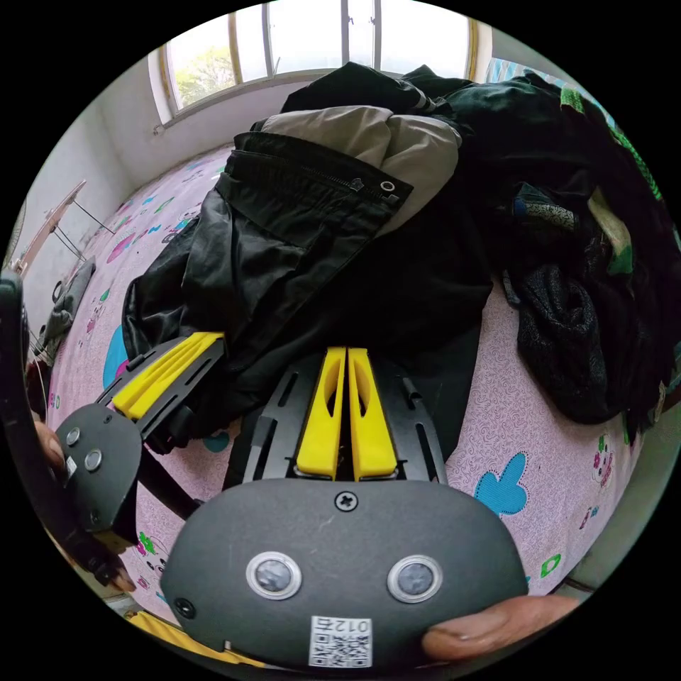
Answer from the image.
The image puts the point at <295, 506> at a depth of 4 centimeters.
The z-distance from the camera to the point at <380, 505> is 4 centimeters.
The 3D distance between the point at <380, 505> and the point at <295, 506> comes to 2 centimeters.
